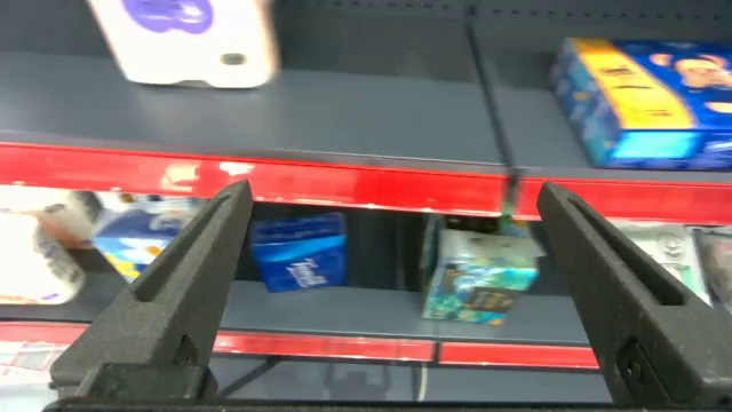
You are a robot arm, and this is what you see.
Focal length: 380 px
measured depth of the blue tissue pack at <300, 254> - 24.5 in
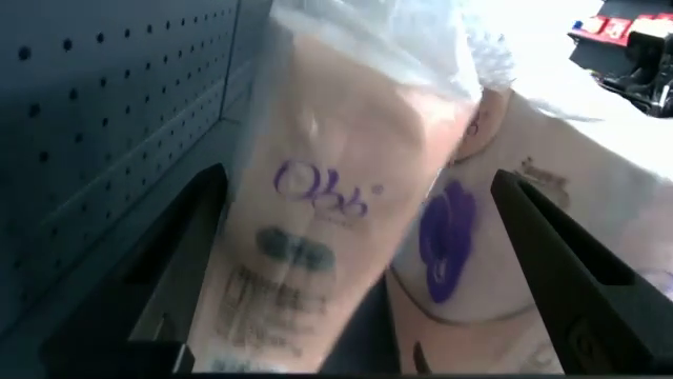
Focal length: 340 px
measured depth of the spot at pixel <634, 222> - 4.8 in
